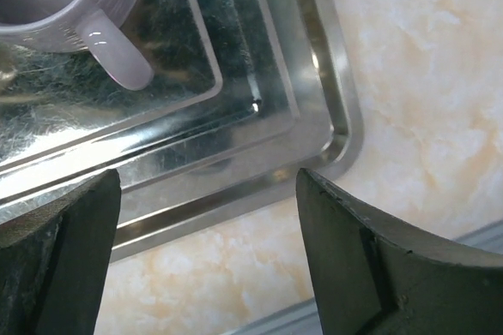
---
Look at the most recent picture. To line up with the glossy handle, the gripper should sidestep left.
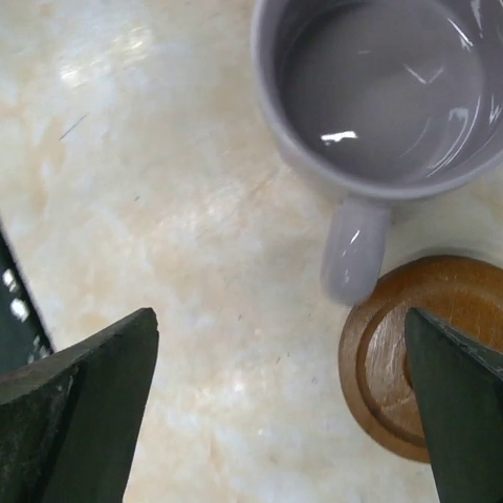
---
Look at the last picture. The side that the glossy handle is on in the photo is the right.
